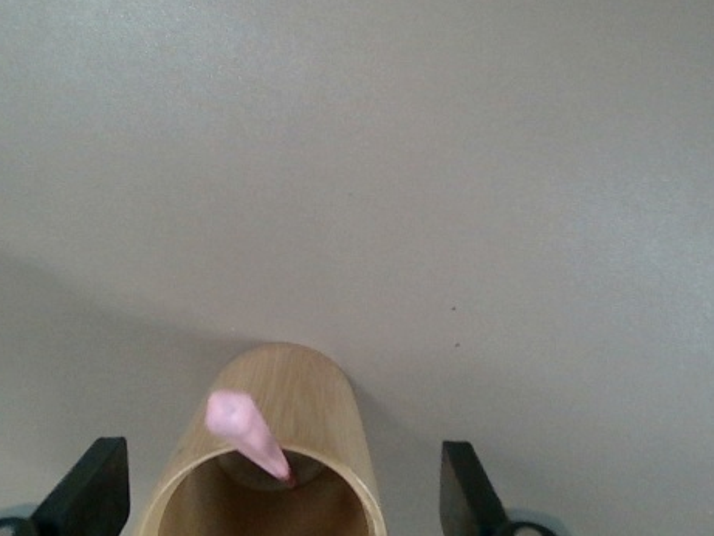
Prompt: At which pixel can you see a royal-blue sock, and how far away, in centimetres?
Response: I don't see the royal-blue sock anywhere in the frame.

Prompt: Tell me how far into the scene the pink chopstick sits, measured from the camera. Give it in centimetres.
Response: approx. 10.6 centimetres

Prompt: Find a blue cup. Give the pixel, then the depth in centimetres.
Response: I don't see the blue cup anywhere in the frame.

